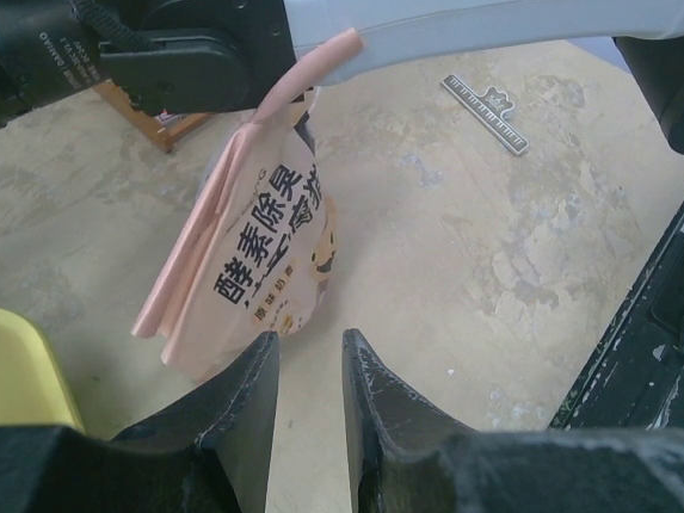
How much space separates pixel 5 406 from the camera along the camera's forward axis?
28.2 cm

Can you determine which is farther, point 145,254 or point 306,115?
point 145,254

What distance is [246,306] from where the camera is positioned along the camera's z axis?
0.292 m

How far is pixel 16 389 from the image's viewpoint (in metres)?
0.301

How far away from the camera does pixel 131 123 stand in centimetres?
56.6

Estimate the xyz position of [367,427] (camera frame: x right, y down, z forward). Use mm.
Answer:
(4, 29, 78)

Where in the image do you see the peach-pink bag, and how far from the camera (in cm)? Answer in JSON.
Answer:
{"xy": [264, 257], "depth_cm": 29.5}

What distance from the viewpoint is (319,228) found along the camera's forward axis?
1.132 feet

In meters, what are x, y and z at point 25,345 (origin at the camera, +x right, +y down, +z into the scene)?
(-0.237, 0.067, 0.340)

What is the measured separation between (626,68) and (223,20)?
691mm

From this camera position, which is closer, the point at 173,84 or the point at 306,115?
the point at 173,84

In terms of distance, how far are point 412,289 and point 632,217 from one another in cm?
28.4

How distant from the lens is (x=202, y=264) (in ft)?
0.813

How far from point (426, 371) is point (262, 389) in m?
0.363

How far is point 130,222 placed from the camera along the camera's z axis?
502 mm

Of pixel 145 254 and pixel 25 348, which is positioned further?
pixel 145 254

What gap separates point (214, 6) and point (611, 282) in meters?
0.485

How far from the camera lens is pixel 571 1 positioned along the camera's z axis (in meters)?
0.192
